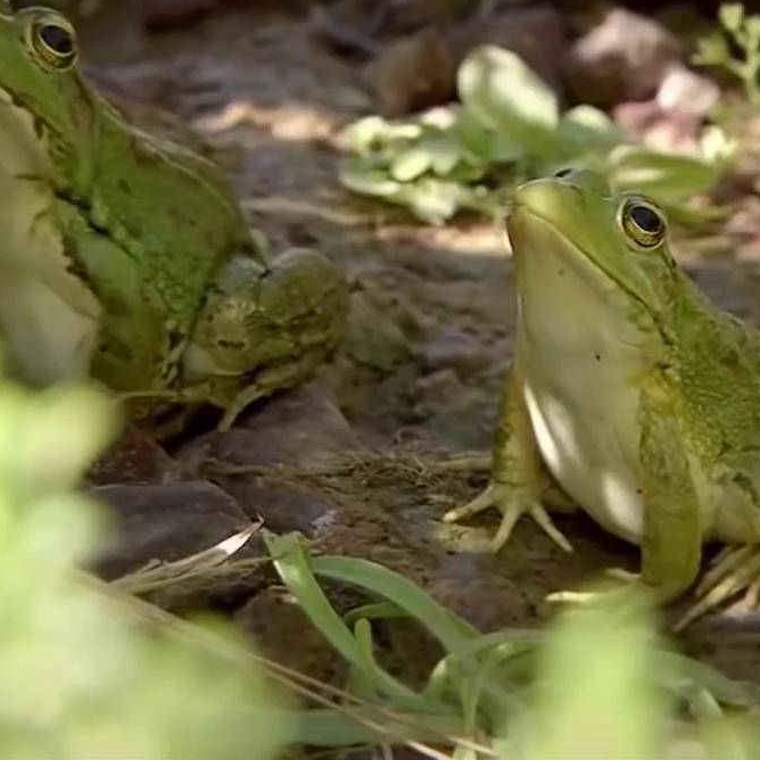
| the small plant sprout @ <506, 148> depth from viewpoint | 532 mm |
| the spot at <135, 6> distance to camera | 645 mm |
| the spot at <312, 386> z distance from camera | 424 mm |
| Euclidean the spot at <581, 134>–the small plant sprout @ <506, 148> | 18 mm |
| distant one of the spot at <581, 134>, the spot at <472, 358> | the spot at <581, 134> |
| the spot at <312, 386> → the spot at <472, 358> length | 44 mm |
